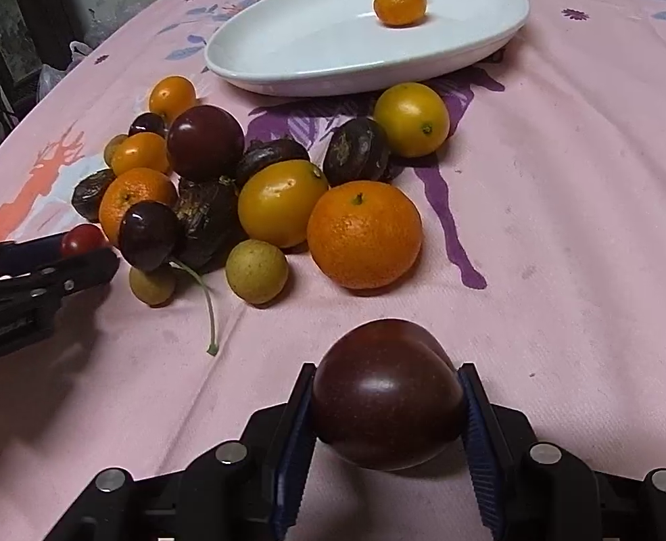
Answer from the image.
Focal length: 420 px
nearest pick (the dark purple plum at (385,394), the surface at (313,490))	The dark purple plum at (385,394)
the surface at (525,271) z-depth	0.148 meters
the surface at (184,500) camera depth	0.065 meters
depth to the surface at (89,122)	0.351 meters
